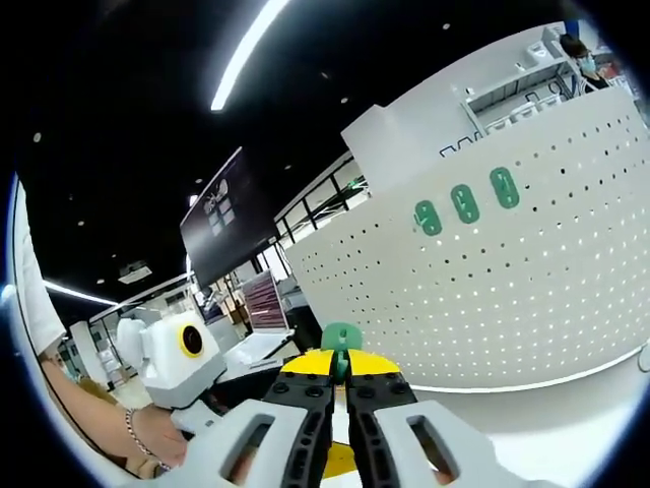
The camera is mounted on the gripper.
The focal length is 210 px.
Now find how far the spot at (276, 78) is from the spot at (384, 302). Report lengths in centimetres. About 240.6 centimetres.
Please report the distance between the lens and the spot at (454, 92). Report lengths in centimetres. That's 142.3 centimetres.
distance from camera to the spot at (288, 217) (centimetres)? Its depth is about 534.6 centimetres.
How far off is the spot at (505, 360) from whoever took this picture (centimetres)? I'd estimate 21.4 centimetres.
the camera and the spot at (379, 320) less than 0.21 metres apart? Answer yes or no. no
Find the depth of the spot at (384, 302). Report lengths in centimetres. 34.0 centimetres, roughly.
